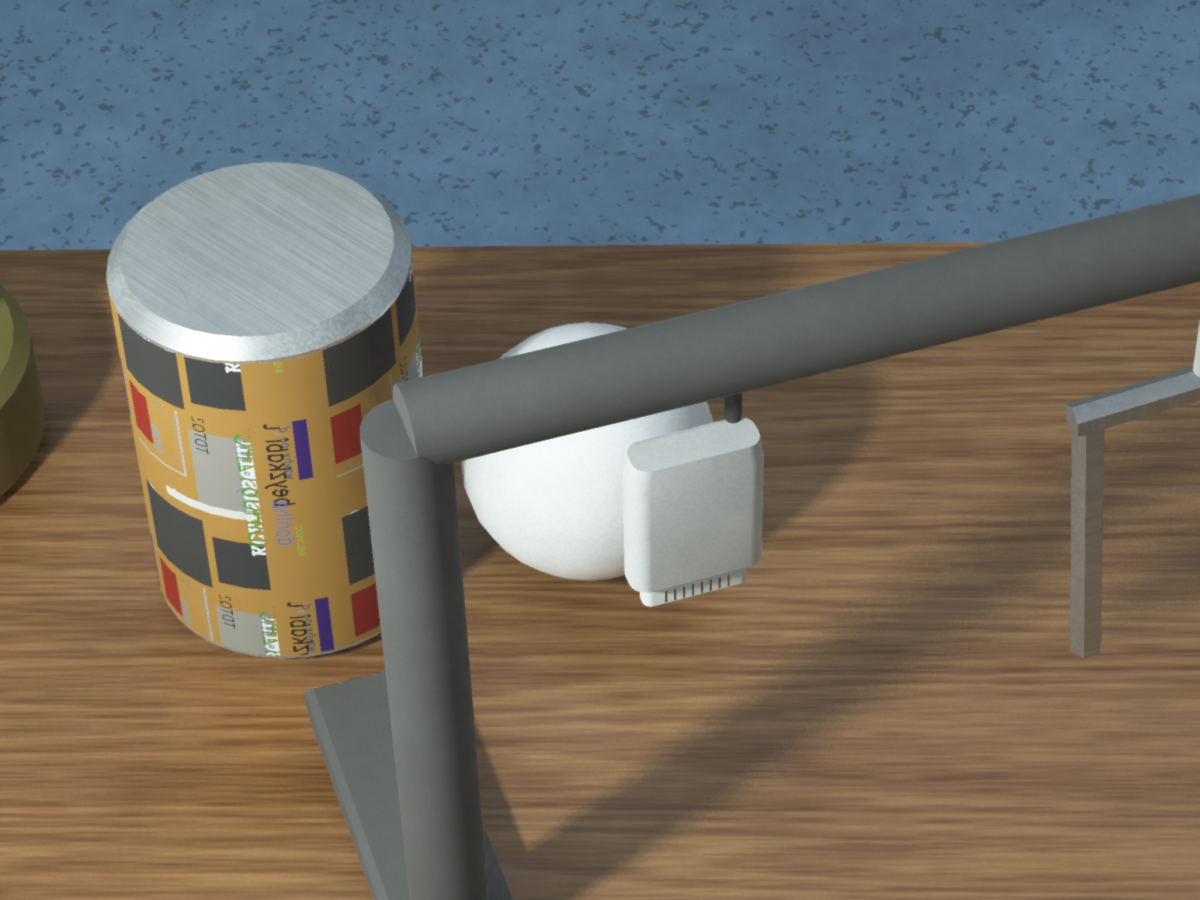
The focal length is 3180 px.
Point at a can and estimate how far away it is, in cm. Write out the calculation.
Position in the image: (263, 395)
Endpoints: (242, 165), (324, 653)
Size in the image = √((324 − 242)² + (653 − 165)²) = 495 px
Actual size ≈ 12.6 cm
Distance from the camera = focal length × actual size ÷ size in the image = 3180 × 12.6 ÷ 495 = 80.9 cm
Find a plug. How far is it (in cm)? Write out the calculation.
Position in the image: (693, 510)
Endpoints: (624, 513), (762, 510)
Size in the image = √((762 − 624)² + (513 − 510)²) = 138 px
Actual size ≈ 3.1 cm
Distance from the camera = focal length × actual size ÷ size in the image = 3180 × 3.1 ÷ 138 = 71.4 cm
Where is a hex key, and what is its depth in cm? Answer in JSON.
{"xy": [1090, 486], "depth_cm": 71.1}
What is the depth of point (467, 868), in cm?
72.1
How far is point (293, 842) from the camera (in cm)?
77.4
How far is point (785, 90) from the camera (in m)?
2.108
